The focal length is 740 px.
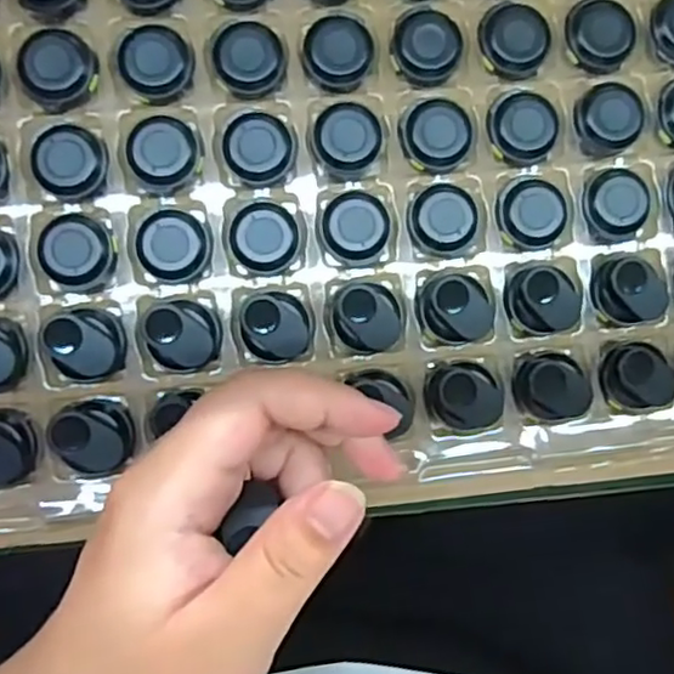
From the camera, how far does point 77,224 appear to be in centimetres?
29.6

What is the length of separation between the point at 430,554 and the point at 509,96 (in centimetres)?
28.4

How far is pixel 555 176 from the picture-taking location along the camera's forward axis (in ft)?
1.010

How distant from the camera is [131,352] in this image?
0.300 metres

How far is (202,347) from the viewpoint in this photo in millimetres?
293

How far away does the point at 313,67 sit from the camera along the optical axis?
30.2 centimetres

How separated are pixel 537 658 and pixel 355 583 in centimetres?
12.3

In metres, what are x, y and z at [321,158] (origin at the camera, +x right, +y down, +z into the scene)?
(-0.005, -0.074, 0.303)

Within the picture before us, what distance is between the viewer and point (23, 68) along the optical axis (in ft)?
0.969

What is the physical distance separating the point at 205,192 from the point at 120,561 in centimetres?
16.0

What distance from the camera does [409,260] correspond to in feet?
1.005

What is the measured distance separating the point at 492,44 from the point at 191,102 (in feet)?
0.416

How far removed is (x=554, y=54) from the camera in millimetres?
309

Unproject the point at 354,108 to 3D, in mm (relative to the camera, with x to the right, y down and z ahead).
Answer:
(8, -95, 303)

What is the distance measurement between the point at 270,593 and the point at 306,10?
0.228m

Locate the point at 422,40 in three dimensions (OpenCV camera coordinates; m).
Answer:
(0.036, -0.123, 0.301)

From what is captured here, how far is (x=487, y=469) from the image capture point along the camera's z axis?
312mm
